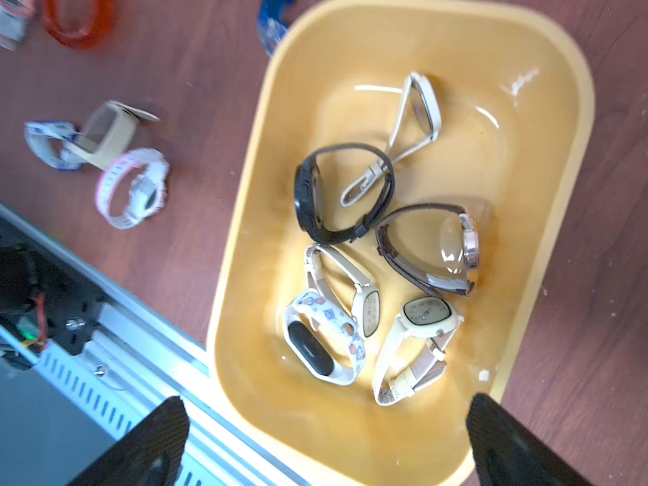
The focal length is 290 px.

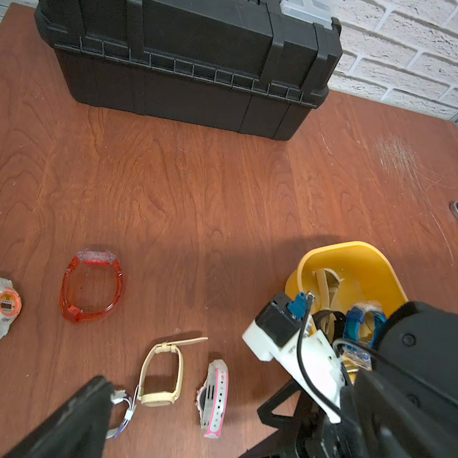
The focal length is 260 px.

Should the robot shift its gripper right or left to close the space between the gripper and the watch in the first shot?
Right.
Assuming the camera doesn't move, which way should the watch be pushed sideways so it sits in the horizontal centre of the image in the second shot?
Right.
